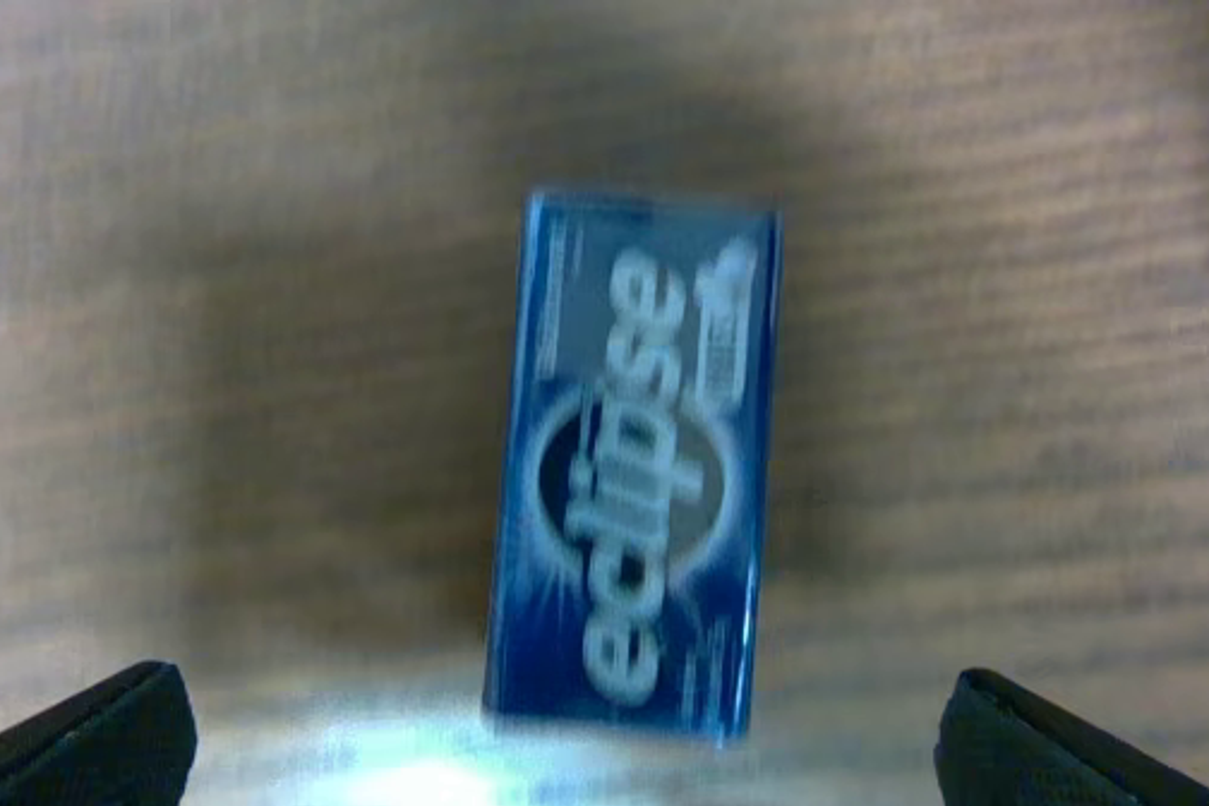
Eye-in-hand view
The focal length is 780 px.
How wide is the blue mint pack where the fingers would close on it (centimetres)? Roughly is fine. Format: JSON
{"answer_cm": 4}
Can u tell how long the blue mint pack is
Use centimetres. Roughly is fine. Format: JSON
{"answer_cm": 7}
